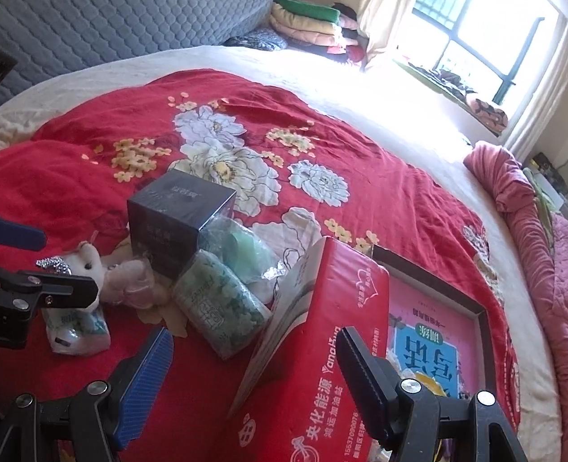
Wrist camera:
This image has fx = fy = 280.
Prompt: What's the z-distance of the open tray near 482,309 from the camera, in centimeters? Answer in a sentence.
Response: In camera coordinates, the open tray near 482,309 has a depth of 32.6 centimeters.

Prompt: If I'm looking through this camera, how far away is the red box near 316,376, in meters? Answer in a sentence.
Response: The distance from the camera to the red box near 316,376 is 0.133 meters.

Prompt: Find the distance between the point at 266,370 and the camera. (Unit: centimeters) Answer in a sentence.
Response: Looking through the camera, the point at 266,370 is about 14.7 centimeters away.

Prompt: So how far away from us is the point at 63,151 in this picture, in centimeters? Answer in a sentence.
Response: The camera is separated from the point at 63,151 by 29.2 centimeters.

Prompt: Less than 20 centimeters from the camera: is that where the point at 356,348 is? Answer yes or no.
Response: yes

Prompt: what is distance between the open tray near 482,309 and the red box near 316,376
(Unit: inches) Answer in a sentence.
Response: The distance of the open tray near 482,309 from the red box near 316,376 is about 13.5 inches.

